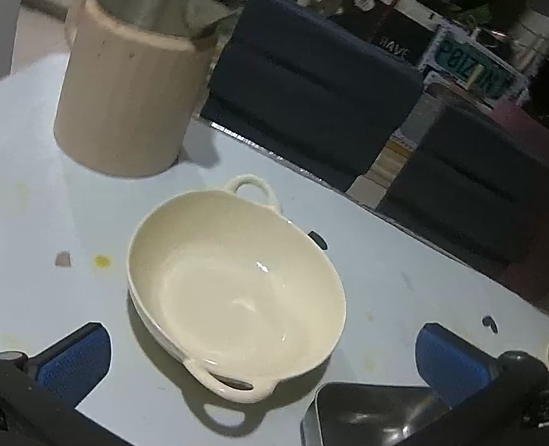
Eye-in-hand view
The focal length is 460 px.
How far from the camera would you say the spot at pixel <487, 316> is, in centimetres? 56.0cm.
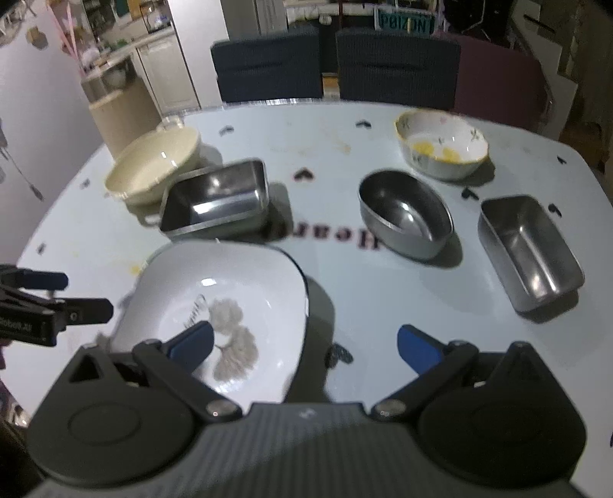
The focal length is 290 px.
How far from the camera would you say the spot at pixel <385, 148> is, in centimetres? 42.2cm.
